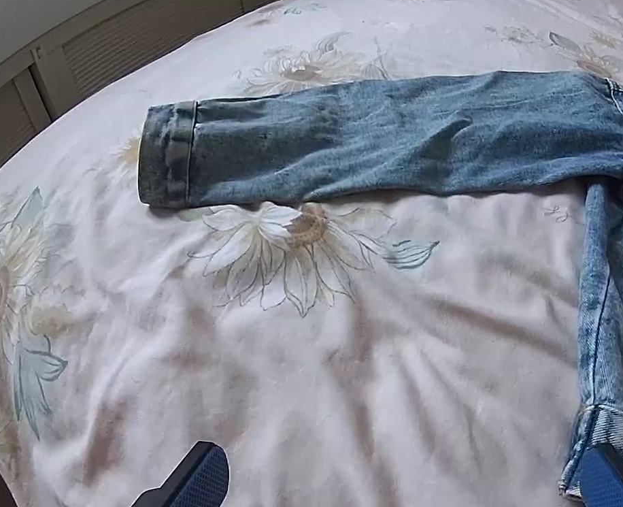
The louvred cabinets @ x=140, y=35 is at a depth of 102.6 cm.
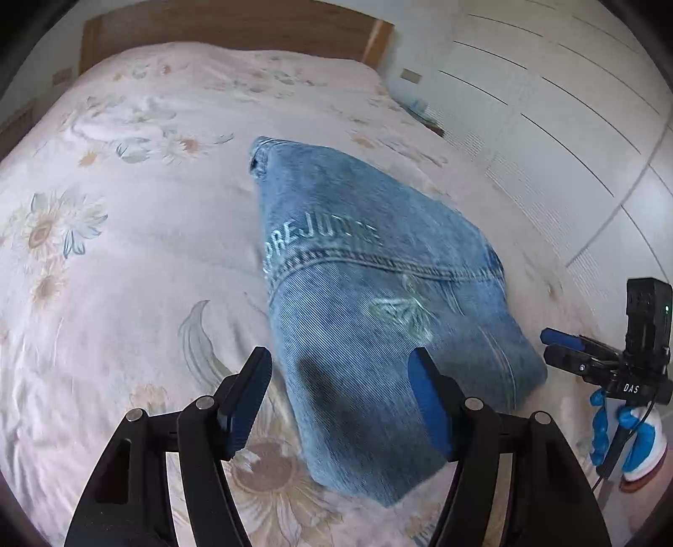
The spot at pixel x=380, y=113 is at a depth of 74.9 cm.
